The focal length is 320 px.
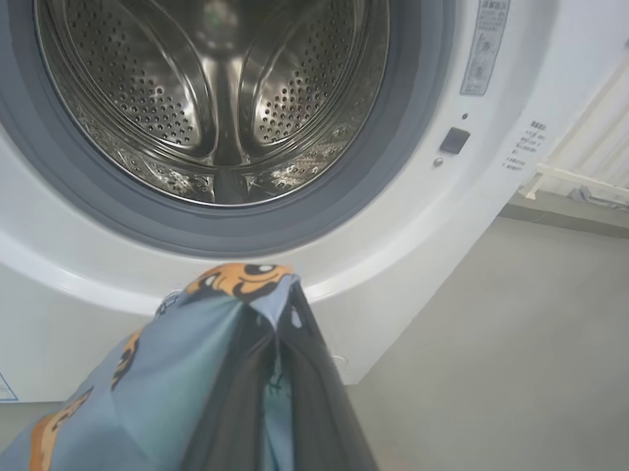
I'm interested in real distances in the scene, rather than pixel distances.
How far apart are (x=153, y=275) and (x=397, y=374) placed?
545mm

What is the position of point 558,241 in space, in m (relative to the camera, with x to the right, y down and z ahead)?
(1.139, 0.031, 1.572)

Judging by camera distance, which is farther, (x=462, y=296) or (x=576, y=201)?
(x=576, y=201)

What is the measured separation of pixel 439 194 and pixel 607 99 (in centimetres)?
173.2

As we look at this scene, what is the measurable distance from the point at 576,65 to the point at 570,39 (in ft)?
0.09

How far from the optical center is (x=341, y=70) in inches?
23.31

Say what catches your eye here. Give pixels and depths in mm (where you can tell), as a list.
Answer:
- drum (213, 99): 559 mm
- clothes (181, 366)

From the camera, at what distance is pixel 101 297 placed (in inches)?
11.87

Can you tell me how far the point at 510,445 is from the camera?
0.62m

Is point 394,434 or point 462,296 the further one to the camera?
point 462,296

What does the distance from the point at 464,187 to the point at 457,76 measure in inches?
4.32

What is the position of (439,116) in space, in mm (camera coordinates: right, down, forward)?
(110, -105, 297)

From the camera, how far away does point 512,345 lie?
2.853 feet

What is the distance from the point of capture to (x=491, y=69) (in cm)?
28.2

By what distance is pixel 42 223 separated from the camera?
0.25 meters

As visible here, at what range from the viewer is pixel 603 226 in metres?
1.82

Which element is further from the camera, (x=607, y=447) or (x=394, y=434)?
(x=607, y=447)

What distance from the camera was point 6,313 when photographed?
0.908 feet
